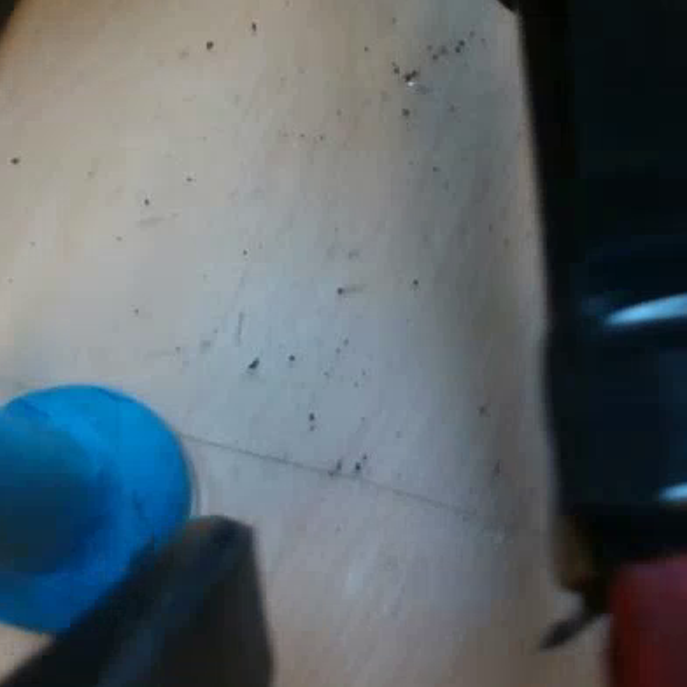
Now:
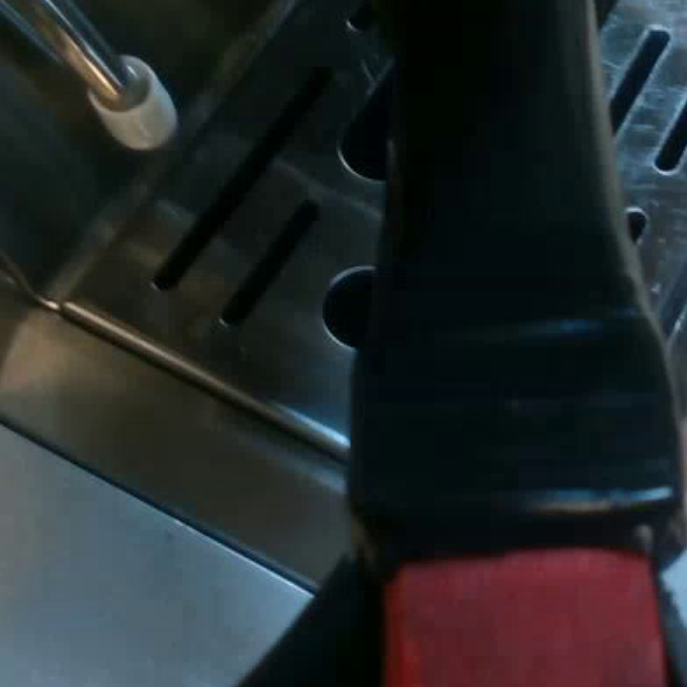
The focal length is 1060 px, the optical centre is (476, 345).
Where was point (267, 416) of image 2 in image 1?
out of view
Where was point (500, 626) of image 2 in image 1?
moved
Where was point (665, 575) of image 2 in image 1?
on the gripper
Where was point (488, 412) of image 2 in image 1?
moved
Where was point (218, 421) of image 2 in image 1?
out of view
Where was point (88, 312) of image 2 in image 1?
out of view
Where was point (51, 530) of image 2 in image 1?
out of view
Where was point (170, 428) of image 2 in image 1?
out of view
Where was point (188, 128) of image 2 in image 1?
out of view
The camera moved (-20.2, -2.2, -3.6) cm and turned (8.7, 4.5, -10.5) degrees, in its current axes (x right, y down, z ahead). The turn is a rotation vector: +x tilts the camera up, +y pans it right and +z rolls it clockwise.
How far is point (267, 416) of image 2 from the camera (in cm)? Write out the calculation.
In image 1: out of view, so can't triangulate
Estimated depth ≈ 20.9 cm
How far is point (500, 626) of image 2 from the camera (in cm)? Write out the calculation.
In image 1: it moved, so can't triangulate
Estimated depth ≈ 7.9 cm
